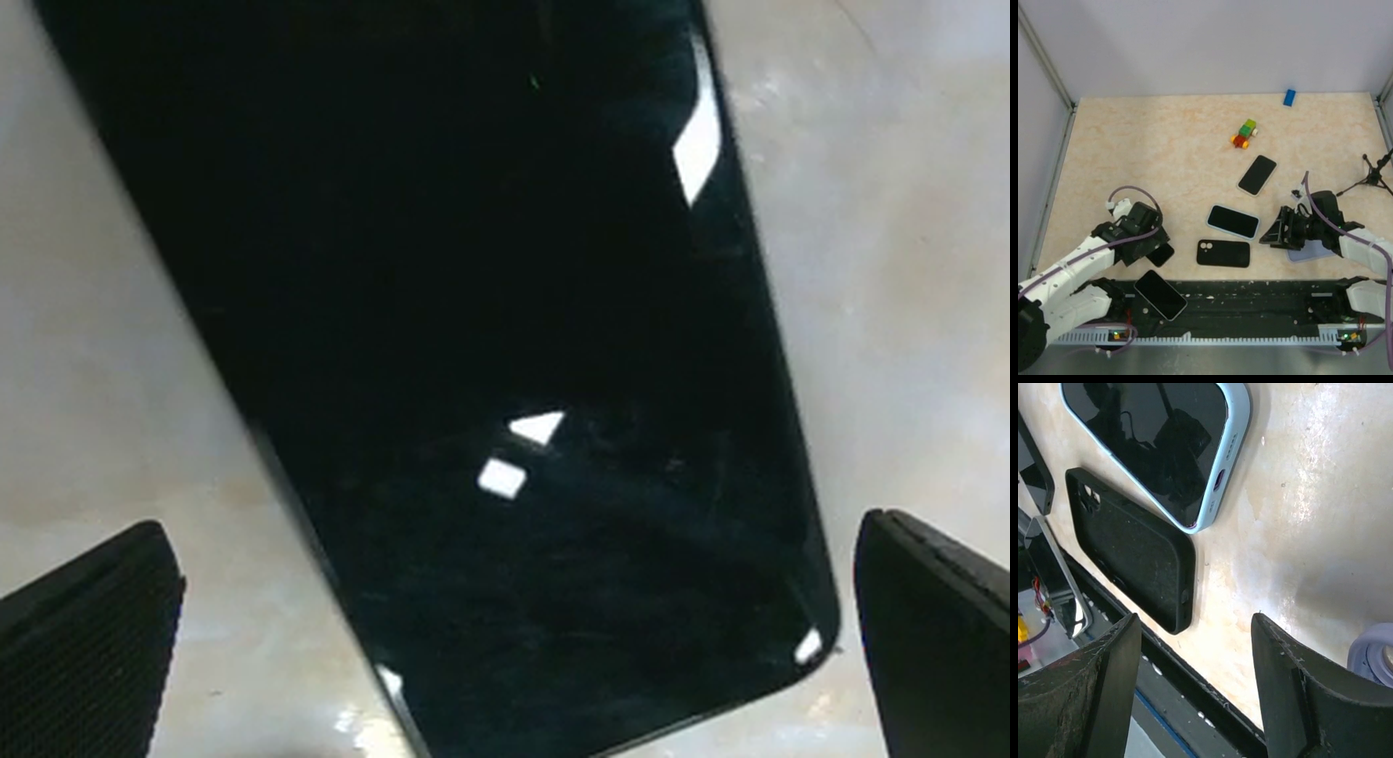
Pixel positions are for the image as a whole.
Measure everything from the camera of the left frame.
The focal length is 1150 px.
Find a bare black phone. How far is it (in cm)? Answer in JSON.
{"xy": [441, 261], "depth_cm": 14.5}
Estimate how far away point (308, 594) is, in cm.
16.9
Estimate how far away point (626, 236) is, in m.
0.147
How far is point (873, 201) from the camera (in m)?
0.159
